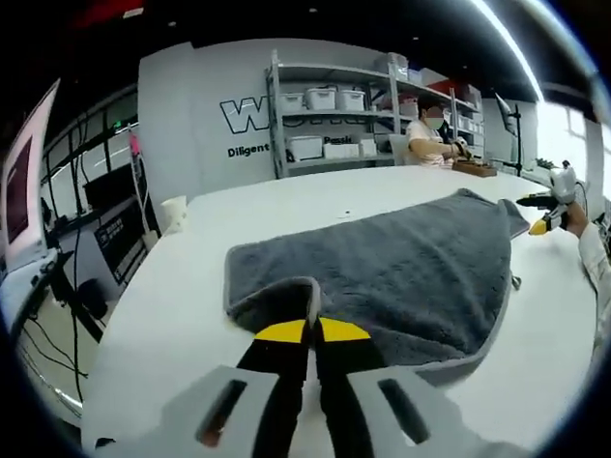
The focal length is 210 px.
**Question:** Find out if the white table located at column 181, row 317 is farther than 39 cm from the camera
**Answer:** no

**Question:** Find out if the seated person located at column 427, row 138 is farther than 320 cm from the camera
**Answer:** no

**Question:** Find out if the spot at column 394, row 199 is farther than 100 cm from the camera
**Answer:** no

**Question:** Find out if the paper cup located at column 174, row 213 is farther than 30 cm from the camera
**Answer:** yes

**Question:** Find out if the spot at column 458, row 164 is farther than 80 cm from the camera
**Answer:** yes

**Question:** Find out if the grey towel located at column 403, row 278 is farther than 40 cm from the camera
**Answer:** no

